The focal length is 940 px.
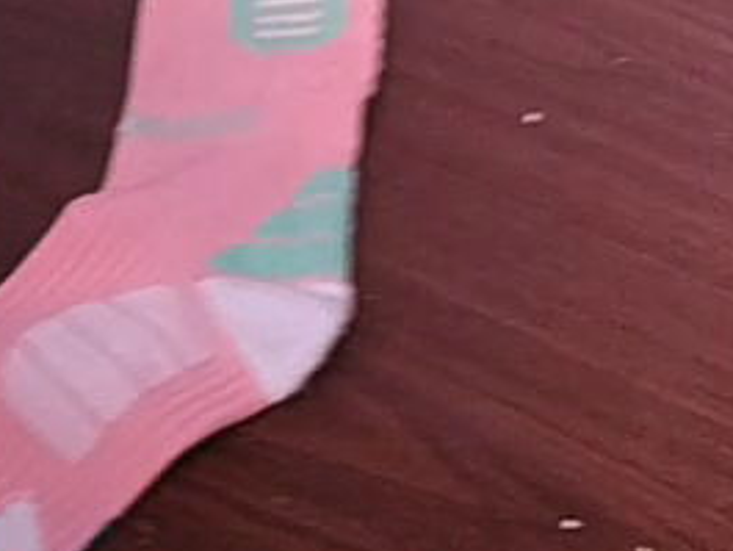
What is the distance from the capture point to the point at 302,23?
0.34 meters

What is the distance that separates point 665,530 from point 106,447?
0.499ft

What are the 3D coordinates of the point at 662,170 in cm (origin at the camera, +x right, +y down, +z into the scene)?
(10.5, -3.6, 32.1)

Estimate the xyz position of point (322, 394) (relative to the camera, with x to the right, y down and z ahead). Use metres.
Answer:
(-0.012, 0.033, 0.262)

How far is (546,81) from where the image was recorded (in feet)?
1.13

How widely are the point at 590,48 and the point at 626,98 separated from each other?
0.097ft

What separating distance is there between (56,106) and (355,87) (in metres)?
0.11

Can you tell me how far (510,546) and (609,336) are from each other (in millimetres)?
75

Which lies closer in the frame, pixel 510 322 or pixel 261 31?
pixel 510 322

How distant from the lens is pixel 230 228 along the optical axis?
0.930 ft

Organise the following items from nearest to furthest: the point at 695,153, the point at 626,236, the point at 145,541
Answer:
the point at 145,541, the point at 626,236, the point at 695,153

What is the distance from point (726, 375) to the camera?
271 mm

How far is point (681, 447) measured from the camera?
256 millimetres

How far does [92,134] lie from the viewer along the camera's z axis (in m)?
0.32

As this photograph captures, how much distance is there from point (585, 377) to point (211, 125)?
0.482 feet

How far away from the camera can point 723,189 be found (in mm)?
316

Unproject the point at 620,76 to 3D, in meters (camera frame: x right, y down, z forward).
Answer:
(0.099, -0.075, 0.349)

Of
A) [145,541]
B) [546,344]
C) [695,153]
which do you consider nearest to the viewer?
[145,541]

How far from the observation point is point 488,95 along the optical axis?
33.9cm

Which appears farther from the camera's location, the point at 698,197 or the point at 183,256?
the point at 698,197

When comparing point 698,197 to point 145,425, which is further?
point 698,197

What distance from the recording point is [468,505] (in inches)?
9.60

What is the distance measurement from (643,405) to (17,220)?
0.21m
